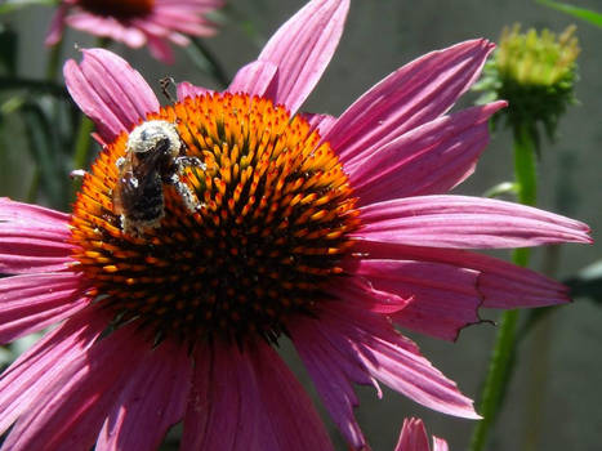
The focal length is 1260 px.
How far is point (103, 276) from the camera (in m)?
0.16
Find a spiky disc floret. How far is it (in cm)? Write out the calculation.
Position in the image: (231, 228)
Edge pixels: (97, 287), (342, 169)
Apparent span = √((342 − 97)² + (287 − 169)²) = 272 px
Physical span ≈ 3.5 cm
Depth = focal length × physical span / apparent span = 1260 × 3.5 / 272 = 16.2 cm
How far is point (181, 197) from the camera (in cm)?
15.9
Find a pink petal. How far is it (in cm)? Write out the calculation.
Position in the image: (466, 224)
Edge pixels: (362, 219), (587, 227)
Apparent span = √((587 − 362)² + (227 − 219)²) = 225 px
Physical span ≈ 2.8 cm
Depth = focal length × physical span / apparent span = 1260 × 2.8 / 225 = 15.7 cm
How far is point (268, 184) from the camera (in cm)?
16.1
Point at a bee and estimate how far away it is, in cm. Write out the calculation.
Position in the image: (151, 175)
Edge pixels: (134, 235), (166, 121)
Apparent span = √((166 − 134)² + (235 − 121)²) = 118 px
Physical span ≈ 1.5 cm
Depth = focal length × physical span / apparent span = 1260 × 1.5 / 118 = 16.0 cm
